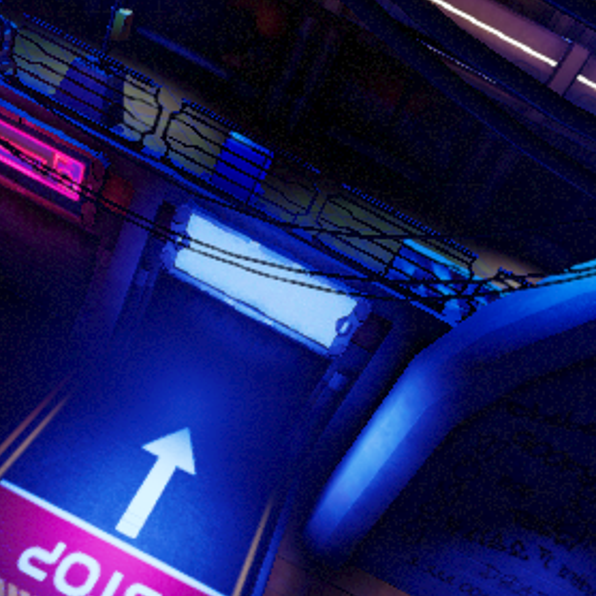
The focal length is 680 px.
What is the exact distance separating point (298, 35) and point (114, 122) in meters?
5.45

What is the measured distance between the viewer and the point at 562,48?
1437 centimetres

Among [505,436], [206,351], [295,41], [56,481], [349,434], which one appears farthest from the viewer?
[295,41]

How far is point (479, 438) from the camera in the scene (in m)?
11.0

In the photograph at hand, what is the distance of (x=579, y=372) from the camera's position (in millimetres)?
10015

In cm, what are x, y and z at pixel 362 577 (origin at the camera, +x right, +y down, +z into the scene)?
(121, 528, 1280)

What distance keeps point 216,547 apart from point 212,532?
0.30 metres

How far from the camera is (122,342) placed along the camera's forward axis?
1435cm

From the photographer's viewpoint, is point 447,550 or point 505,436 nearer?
point 505,436

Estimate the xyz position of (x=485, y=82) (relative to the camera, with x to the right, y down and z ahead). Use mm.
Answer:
(4154, -4752, 15229)

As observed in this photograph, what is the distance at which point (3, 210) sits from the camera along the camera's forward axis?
14111 millimetres

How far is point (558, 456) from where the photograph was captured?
10.8m

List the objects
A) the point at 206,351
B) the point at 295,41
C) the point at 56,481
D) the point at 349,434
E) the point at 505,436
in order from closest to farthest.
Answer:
the point at 505,436
the point at 56,481
the point at 349,434
the point at 206,351
the point at 295,41

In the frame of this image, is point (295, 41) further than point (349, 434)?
Yes

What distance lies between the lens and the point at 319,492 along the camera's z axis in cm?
1340

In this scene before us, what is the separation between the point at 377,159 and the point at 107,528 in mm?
9929

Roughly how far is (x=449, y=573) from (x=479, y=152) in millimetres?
9514

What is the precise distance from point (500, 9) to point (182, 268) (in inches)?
337

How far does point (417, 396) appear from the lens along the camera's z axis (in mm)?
10671

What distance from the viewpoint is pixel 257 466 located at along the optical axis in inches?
557

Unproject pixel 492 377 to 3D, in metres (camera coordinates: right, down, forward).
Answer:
(2.84, 1.17, 10.02)

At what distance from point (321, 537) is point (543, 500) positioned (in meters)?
3.95

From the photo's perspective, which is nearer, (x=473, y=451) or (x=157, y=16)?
(x=473, y=451)
